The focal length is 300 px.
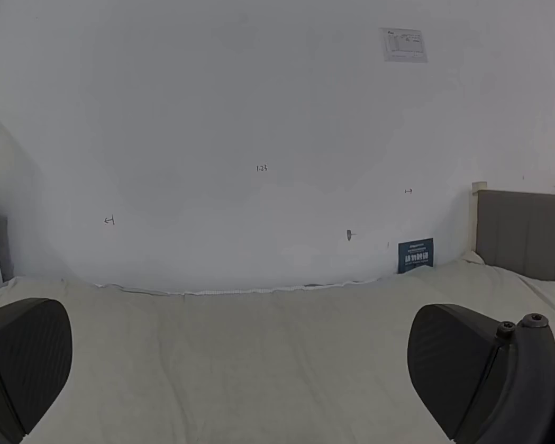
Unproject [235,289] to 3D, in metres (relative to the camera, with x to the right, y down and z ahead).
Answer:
(-0.163, 0.275, 1.194)

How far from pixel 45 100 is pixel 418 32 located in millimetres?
1754

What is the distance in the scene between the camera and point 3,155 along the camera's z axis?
103.4 centimetres

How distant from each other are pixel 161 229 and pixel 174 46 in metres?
0.752

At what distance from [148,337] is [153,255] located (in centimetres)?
48.5

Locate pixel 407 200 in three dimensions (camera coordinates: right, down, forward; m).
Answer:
(0.547, -0.069, 1.202)

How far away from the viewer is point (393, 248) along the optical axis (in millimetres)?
1226

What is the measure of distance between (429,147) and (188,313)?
113.1 centimetres

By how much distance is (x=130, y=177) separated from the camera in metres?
1.098

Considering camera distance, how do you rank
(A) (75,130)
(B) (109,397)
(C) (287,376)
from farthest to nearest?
(A) (75,130) > (C) (287,376) > (B) (109,397)

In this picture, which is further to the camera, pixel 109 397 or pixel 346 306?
pixel 346 306

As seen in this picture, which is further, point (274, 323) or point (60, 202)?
point (60, 202)

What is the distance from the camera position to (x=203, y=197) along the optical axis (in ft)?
3.711

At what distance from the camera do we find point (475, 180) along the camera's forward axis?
3.993ft

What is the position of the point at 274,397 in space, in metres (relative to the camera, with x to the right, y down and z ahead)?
(0.002, 0.349, 0.541)

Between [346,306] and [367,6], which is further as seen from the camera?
[367,6]

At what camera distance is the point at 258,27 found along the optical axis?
103.4cm

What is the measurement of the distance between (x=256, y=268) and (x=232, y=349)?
49.3 centimetres

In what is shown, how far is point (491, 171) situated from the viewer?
1.219 m

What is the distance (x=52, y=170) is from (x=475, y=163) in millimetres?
1924

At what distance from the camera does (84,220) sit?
111.4cm

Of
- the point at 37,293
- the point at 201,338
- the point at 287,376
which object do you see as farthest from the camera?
the point at 37,293

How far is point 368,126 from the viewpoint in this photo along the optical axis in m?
1.140
